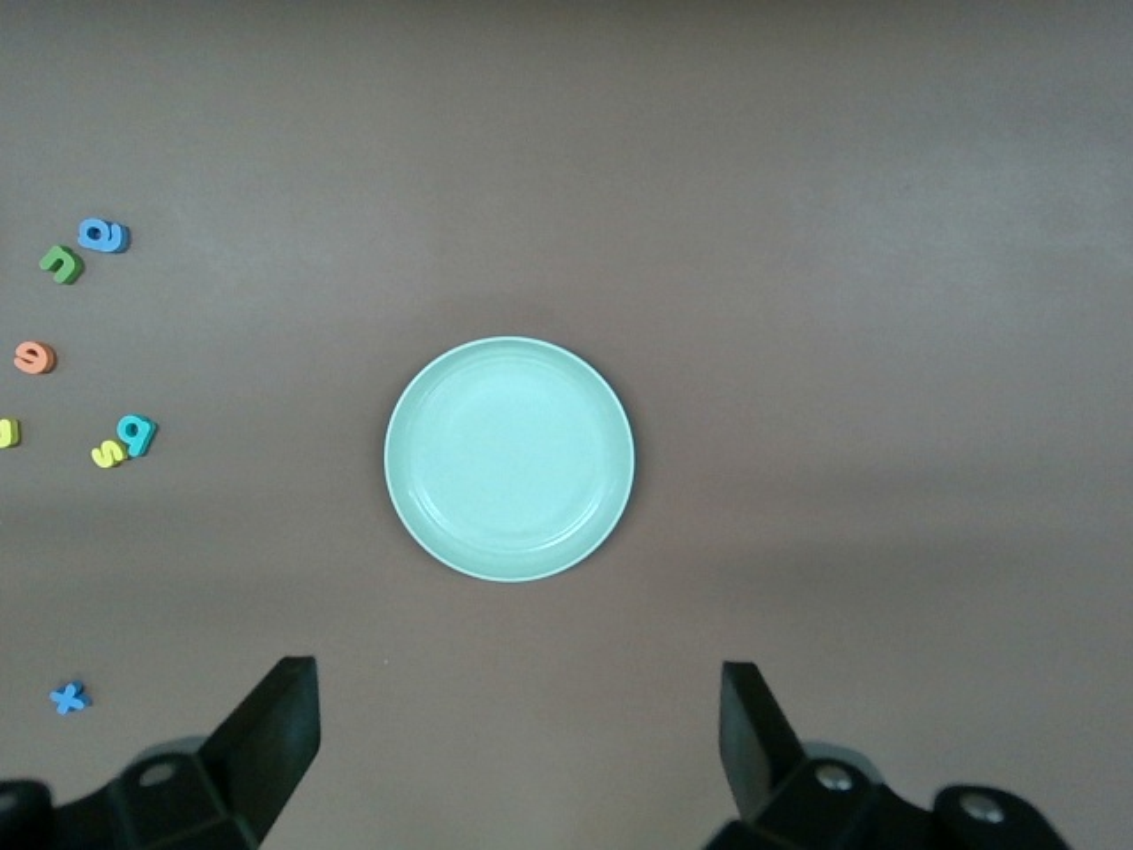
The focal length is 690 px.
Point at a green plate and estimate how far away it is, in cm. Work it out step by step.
Pixel: (508, 441)
Opposite edges: (385, 459), (632, 459)
Apparent size = 632 - 385 = 247 px
Physical size ≈ 19.8 cm
Depth = focal length · physical size / apparent size = 690 · 19.8 / 247 = 55.3 cm
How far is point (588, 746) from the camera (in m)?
0.604
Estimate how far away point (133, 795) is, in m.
0.100
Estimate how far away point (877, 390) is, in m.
0.561
